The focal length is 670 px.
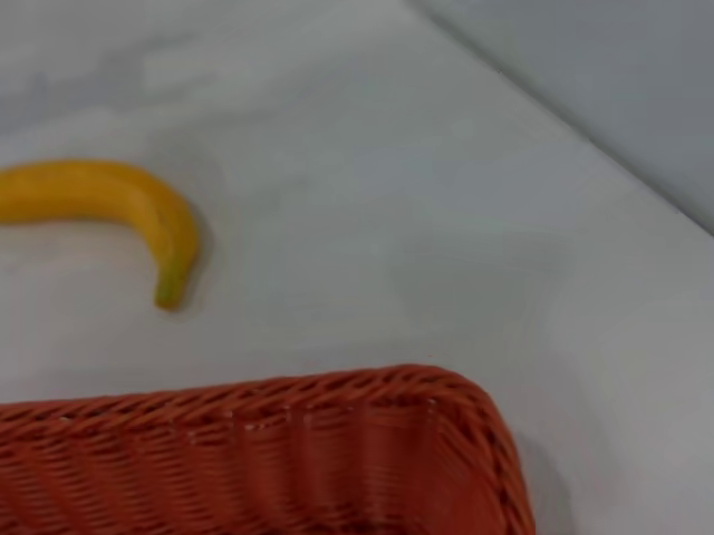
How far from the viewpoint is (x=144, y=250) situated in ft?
1.345

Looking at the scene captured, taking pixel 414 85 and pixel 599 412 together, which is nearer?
pixel 599 412

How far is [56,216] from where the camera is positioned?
42.3 centimetres

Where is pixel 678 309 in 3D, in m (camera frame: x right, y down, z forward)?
(0.166, 0.021, 0.361)

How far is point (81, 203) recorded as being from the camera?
413 mm

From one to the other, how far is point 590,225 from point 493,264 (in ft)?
0.209

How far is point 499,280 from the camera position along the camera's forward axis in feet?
1.227

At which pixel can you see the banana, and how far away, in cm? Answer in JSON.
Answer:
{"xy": [105, 201], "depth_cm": 40.8}

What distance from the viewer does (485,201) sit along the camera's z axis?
40.5 centimetres

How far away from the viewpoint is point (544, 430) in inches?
12.79

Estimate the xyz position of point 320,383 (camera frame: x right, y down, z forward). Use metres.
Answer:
(-0.018, 0.046, 0.272)

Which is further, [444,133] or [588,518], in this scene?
[444,133]

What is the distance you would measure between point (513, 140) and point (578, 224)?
74 mm

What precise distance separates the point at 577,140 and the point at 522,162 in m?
0.040

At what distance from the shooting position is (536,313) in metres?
0.361

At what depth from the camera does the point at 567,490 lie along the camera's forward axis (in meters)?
0.309
